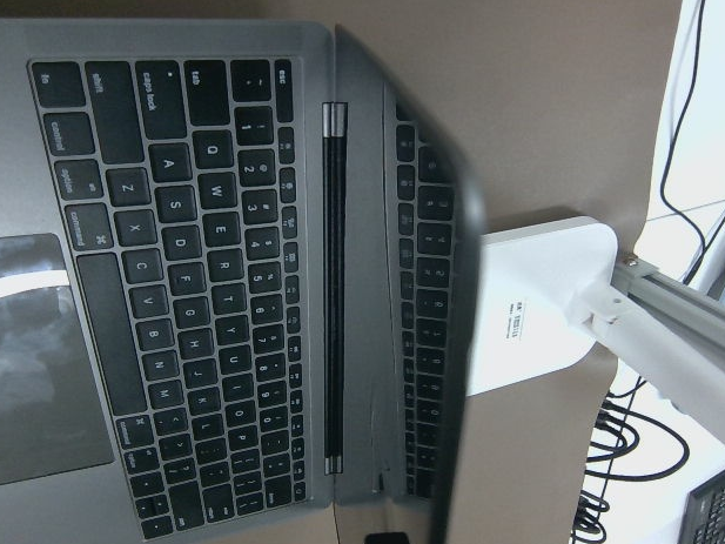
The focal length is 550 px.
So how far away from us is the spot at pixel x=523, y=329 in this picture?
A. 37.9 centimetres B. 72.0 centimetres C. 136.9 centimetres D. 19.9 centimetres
A
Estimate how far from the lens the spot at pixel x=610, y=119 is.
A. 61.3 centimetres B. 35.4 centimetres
B
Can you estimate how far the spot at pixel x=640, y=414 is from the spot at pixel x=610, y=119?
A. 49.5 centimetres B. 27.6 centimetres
A
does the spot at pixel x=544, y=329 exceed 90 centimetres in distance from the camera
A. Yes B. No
B
